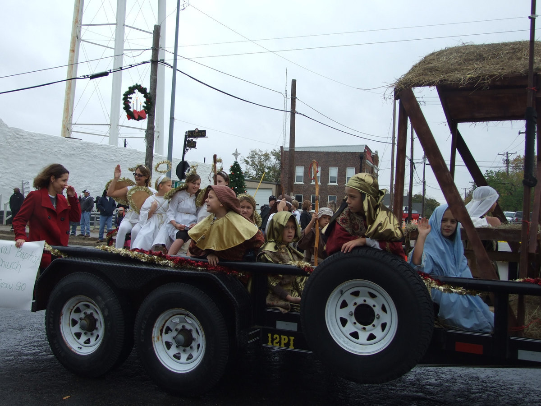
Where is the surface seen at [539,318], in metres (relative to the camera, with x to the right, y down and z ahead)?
(2.05, 0.88, 3.56)

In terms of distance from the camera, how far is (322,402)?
3762 mm

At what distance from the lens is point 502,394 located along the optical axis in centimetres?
412

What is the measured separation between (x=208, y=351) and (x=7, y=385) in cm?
183

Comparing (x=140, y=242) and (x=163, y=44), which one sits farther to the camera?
(x=163, y=44)

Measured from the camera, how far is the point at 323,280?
10.4 ft

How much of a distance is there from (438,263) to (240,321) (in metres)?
1.66

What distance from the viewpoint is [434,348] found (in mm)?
3203

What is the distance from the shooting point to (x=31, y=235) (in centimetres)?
486

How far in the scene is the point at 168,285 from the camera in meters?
3.72

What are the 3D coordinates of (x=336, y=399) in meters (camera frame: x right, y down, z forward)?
(0.55, 1.62, 3.86)

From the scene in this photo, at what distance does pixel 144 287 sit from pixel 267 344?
3.72 ft

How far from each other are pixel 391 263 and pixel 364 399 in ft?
4.92

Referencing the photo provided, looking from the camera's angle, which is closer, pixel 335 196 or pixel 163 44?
pixel 163 44

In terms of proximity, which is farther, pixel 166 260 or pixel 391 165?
pixel 391 165

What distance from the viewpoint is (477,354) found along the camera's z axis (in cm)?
310

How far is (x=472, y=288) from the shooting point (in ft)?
10.1

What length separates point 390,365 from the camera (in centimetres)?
298

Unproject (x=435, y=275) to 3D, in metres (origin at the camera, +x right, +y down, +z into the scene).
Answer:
(1.17, 0.51, 3.30)

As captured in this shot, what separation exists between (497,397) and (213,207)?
2.95m

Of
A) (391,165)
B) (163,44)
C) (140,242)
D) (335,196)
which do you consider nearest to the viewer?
(140,242)

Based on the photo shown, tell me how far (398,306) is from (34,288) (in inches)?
127

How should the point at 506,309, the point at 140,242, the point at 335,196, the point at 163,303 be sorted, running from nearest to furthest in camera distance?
the point at 506,309 → the point at 163,303 → the point at 140,242 → the point at 335,196
